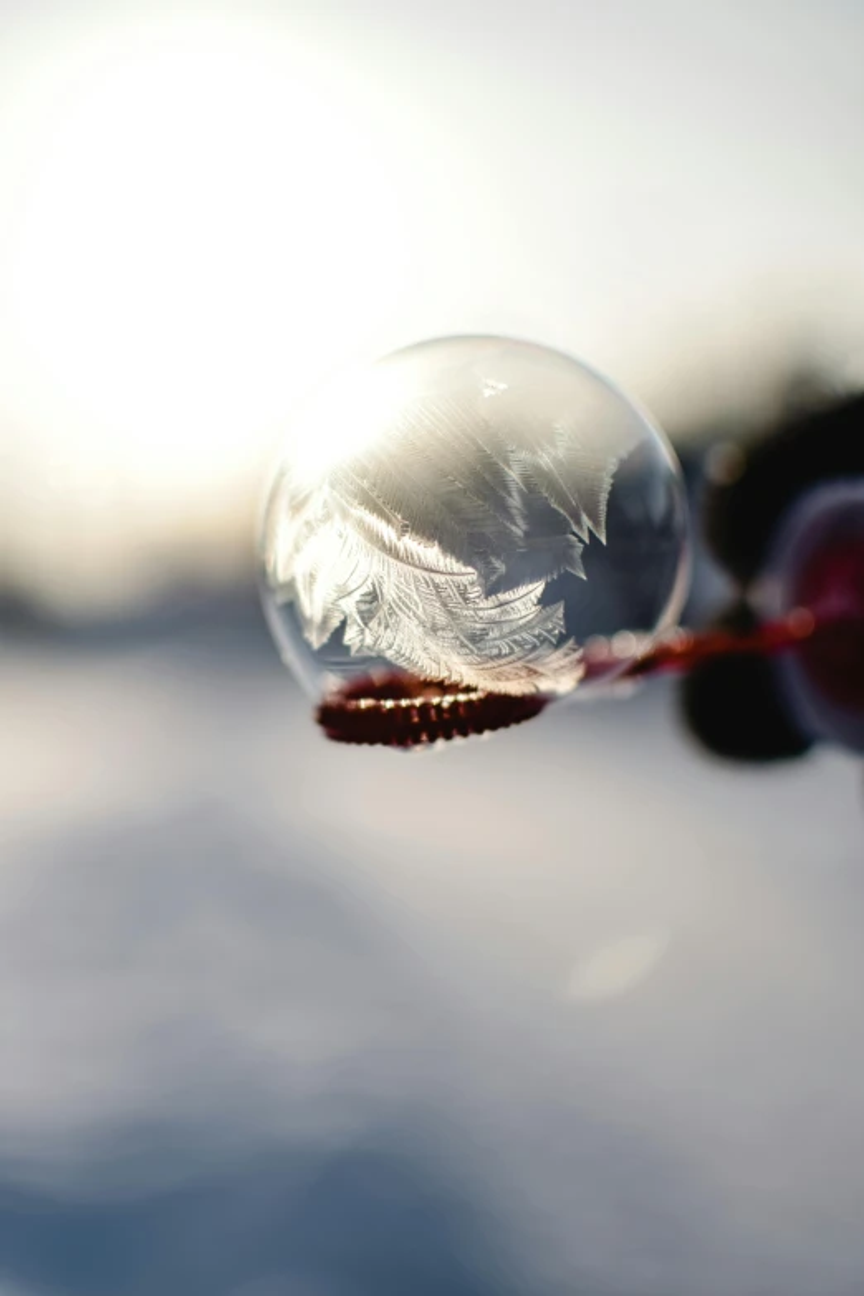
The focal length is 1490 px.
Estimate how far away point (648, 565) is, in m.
0.169
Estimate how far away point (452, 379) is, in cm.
15.9
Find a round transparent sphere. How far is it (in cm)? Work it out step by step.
Location: (474, 523)
Opposite edges: (262, 540), (682, 510)
Apparent size = √((682 − 262)² + (540 − 510)²) = 421 px
True size ≈ 4.5 cm
Depth = focal length × true size ÷ apparent size = 1490 × 4.5 ÷ 421 = 15.9 cm
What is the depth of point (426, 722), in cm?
16.0
